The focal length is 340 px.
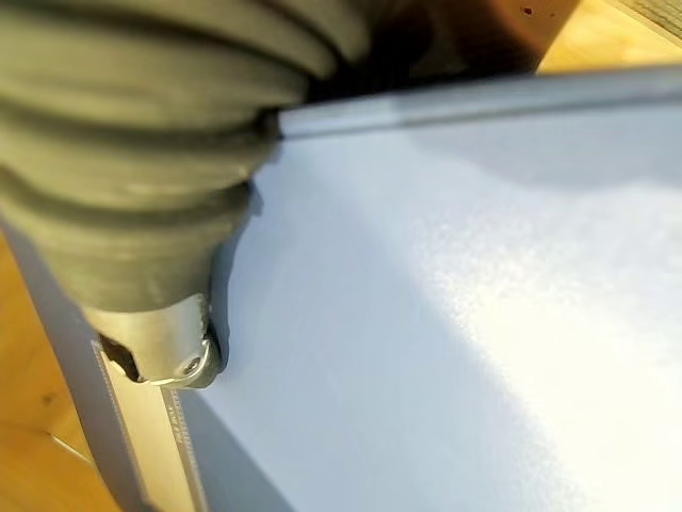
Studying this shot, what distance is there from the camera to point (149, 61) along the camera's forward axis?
7.4 cm

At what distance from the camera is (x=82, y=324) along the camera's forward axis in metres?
0.131

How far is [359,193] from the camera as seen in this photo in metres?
0.061

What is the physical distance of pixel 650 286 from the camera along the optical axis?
64mm

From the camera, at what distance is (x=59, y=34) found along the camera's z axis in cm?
6.7

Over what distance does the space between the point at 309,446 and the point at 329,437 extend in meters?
0.013

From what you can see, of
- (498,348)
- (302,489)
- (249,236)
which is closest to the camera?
(498,348)

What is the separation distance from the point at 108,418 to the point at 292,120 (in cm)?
15.0

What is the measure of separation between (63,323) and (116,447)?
6.2 centimetres

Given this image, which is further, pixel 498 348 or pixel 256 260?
pixel 256 260

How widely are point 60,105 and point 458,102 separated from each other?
0.082 m

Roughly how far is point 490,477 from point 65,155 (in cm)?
11.5

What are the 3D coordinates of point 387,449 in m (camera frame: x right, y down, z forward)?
(0.015, 0.043, 0.081)

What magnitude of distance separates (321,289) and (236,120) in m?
0.046

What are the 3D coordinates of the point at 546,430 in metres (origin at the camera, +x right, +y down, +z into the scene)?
(0.041, 0.029, 0.062)

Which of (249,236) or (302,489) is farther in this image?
(302,489)

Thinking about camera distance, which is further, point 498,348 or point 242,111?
point 242,111

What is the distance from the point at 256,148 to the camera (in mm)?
79

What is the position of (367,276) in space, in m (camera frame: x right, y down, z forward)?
(0.009, 0.001, 0.068)

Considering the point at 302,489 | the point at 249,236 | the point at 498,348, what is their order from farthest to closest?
1. the point at 302,489
2. the point at 249,236
3. the point at 498,348

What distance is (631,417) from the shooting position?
57mm

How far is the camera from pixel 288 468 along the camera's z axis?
115mm

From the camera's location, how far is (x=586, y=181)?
48 mm
